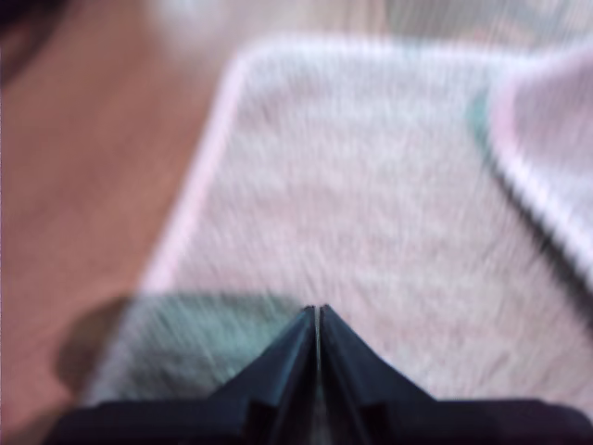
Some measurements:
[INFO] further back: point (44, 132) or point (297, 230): Point (44, 132).
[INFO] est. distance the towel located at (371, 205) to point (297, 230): 30 mm.
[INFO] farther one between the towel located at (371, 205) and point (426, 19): Point (426, 19).
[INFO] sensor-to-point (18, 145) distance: 186 mm.
